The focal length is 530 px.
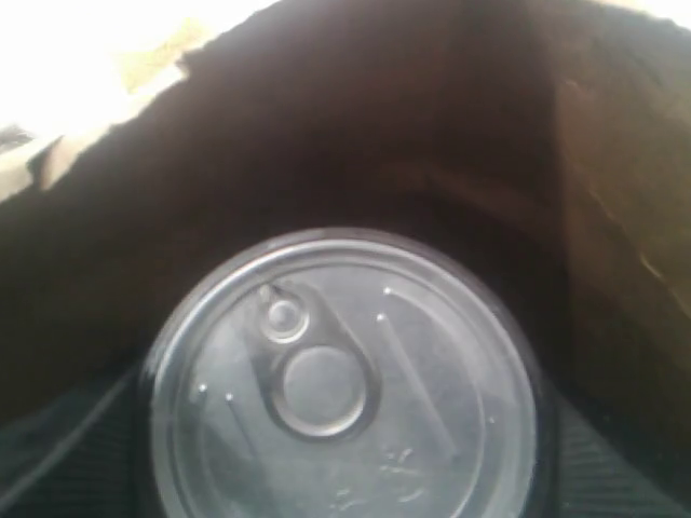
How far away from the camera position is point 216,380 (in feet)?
0.310

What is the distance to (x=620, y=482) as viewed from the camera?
6.9cm

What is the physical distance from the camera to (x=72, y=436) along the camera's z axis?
0.243 ft

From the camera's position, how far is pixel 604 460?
0.075 m

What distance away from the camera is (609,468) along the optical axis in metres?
0.073

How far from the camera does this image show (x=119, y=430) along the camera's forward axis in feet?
0.257

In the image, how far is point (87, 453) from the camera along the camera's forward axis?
7.1cm

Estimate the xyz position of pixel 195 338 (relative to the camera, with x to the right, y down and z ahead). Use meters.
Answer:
(-0.027, 0.019, 0.096)

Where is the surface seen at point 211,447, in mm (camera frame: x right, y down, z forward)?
(-23, 36, 92)

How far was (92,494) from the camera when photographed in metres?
0.064

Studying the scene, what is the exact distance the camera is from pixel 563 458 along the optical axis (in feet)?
0.246
